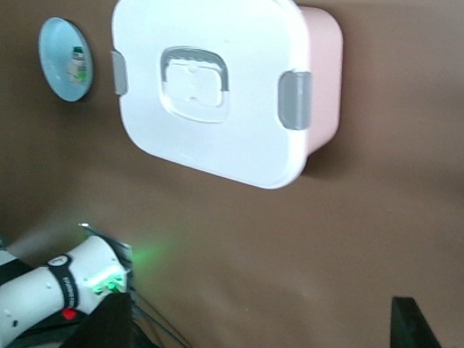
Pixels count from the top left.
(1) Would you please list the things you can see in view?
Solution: I can see a lidded box, a light blue dish, a small bottle with a green cap, part of a white robot arm, some cables and dark gripper parts.
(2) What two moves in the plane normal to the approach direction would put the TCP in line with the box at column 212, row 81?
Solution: The move is 0.088 m to the left and 0.094 m up.
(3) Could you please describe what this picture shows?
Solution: A pale pink box with a white lid and grey latches sits on a brown surface near a light blue dish holding a small bottle, with part of a white robot arm and dark gripper parts at the lower edge.
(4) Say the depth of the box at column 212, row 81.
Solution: I'd estimate 0.555 m.
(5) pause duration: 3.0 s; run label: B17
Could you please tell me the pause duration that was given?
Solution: The pause duration is 3.0 s.
